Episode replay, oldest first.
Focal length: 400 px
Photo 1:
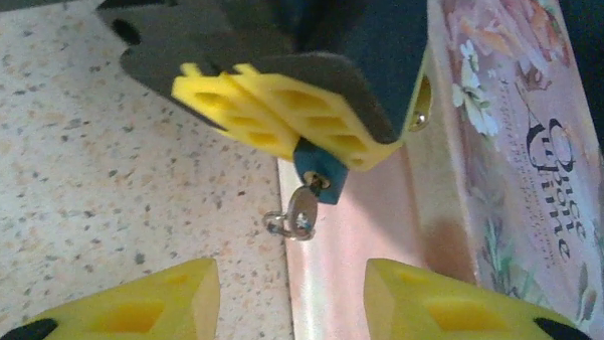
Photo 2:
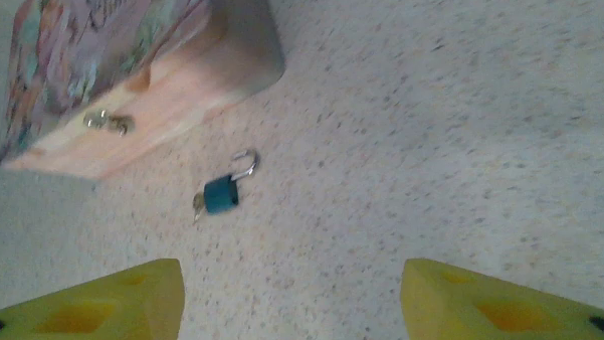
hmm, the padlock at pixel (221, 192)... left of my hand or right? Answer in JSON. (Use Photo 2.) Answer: {"estimate": "left"}
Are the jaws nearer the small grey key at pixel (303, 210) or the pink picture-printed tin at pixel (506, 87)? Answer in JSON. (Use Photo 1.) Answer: {"estimate": "small grey key"}
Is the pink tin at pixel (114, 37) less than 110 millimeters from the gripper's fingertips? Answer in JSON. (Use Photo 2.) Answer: {"estimate": false}
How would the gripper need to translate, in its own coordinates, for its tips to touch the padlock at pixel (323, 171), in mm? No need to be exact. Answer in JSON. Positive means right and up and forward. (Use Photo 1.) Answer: {"right_mm": 9, "up_mm": 15, "forward_mm": 24}
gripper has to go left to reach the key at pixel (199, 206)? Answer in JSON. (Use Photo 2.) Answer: {"estimate": true}
